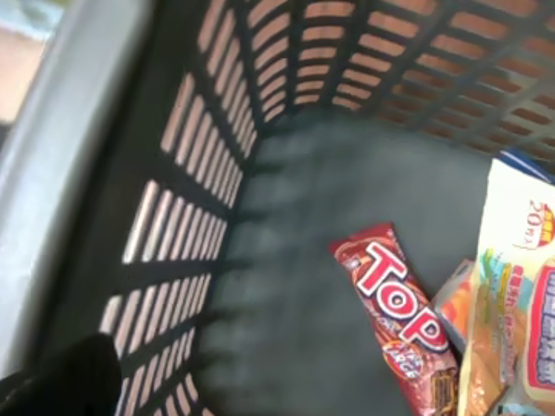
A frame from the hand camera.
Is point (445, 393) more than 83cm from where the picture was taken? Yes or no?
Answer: no
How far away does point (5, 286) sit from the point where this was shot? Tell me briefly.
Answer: The z-distance from the camera to point (5, 286) is 11.0cm.
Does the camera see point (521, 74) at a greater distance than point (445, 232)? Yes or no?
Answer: no
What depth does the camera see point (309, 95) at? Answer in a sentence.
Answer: As far as I can tell, point (309, 95) is 34.8cm from the camera.
